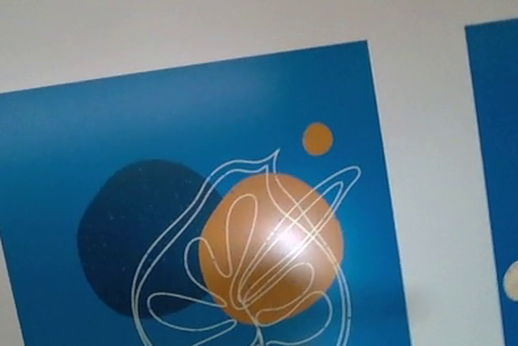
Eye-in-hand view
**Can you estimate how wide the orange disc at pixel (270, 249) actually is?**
153 mm.

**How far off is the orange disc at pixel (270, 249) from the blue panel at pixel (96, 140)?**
212 mm.

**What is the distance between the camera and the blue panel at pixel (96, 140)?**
504 mm.

